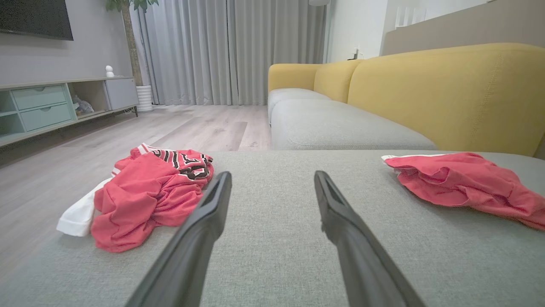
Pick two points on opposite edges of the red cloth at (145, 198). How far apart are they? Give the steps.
Physical size ~ 18.4 cm
Endpoints: (108, 251), (180, 150)
Size in pixels = sqrt((180 - 108)**2 + (251 - 150)**2) = 124 px
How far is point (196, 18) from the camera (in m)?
3.272
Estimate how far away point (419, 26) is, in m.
1.312
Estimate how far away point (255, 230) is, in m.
0.253
